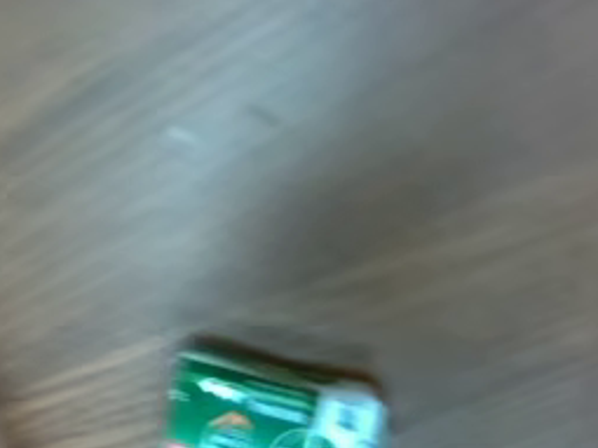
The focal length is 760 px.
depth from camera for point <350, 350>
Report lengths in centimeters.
34.3 centimeters
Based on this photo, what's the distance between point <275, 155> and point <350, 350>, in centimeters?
9.2 centimeters
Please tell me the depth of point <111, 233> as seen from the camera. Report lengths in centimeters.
33.8 centimeters
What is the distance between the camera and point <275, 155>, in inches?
13.2 inches
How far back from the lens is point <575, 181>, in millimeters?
336 millimeters
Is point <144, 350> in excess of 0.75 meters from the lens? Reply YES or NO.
NO
